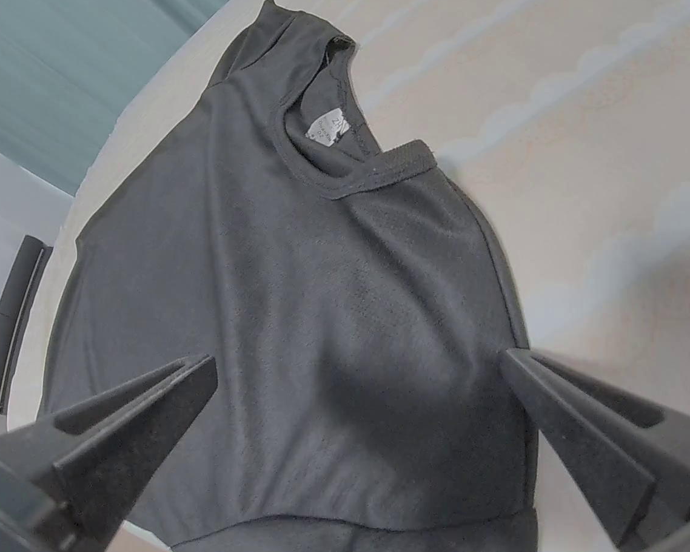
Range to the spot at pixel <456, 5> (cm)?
15.6 cm.
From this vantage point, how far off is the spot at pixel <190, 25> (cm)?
113.7 cm.
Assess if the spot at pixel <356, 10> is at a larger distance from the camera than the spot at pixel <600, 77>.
Yes.
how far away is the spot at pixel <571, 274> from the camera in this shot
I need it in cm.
8.8 cm.
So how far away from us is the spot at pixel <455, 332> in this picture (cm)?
10.2 cm.
